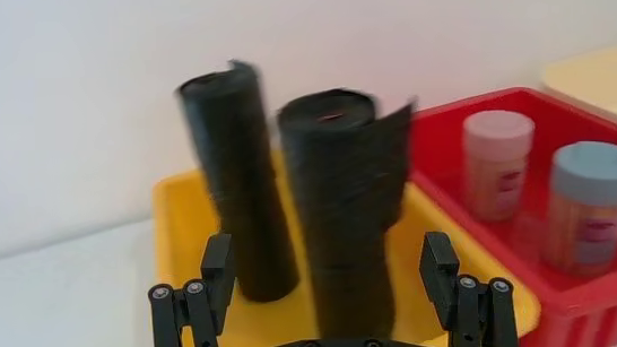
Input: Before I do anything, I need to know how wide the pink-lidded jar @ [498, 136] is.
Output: Approx. 4.5 cm
